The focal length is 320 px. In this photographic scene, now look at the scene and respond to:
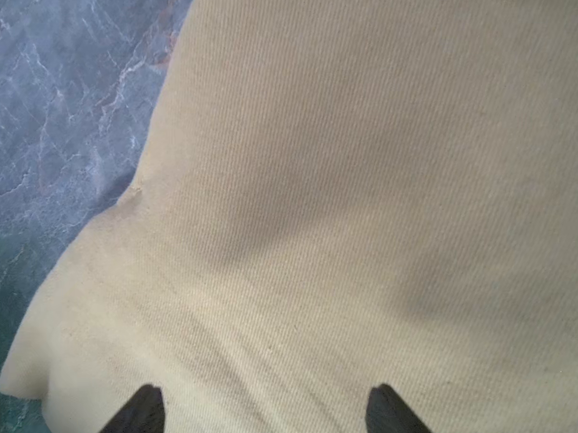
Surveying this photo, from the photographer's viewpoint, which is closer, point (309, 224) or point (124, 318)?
point (309, 224)

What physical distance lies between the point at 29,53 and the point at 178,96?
110mm

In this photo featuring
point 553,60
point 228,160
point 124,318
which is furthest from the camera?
point 124,318

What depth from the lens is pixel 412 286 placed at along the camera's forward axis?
133 mm

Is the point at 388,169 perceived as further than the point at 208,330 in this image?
No

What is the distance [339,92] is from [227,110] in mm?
49

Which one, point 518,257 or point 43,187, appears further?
point 43,187

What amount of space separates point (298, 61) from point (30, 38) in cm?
16.4

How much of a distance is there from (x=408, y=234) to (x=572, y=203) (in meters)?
0.049

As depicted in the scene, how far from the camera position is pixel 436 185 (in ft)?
0.403

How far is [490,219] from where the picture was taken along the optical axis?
11.9 centimetres

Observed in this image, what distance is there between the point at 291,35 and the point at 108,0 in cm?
10.1

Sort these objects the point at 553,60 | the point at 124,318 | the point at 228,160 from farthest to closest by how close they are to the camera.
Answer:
the point at 124,318
the point at 228,160
the point at 553,60

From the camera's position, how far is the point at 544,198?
0.376ft

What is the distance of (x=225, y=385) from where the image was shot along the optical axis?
0.153 metres

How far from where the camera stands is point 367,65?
12.2cm

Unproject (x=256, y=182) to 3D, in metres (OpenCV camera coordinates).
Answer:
(-0.015, -0.014, 0.140)

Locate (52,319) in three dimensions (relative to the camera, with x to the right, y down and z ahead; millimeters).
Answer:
(-153, 62, 190)

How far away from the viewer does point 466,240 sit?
12.3cm

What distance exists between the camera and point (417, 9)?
0.381 ft

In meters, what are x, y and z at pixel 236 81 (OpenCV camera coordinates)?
(-0.023, -0.054, 0.138)

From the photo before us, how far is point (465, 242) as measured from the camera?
12.3cm

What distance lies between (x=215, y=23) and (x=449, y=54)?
92 millimetres
